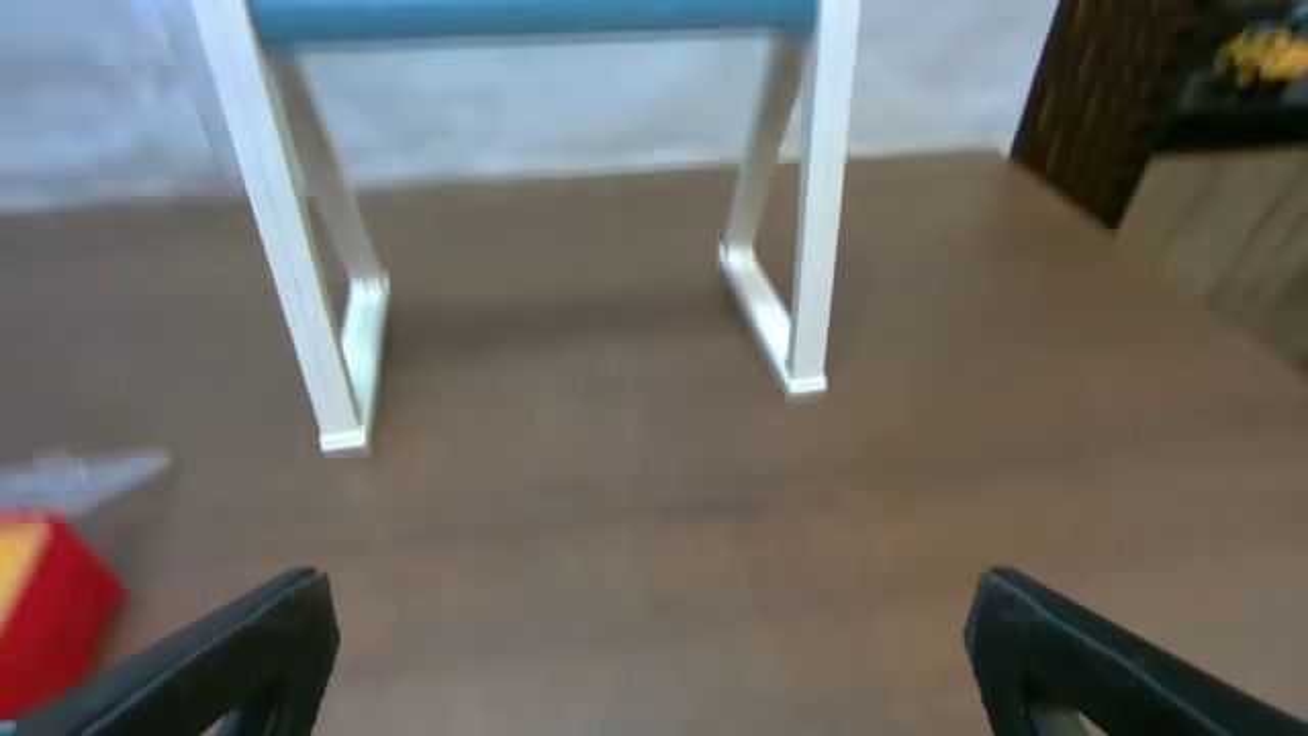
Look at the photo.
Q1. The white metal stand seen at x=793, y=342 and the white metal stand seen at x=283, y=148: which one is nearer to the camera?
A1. white metal stand seen at x=283, y=148

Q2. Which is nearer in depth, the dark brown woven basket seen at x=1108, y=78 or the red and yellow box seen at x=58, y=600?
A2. red and yellow box

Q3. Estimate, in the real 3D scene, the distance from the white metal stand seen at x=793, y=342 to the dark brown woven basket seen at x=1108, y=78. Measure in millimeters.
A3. 585

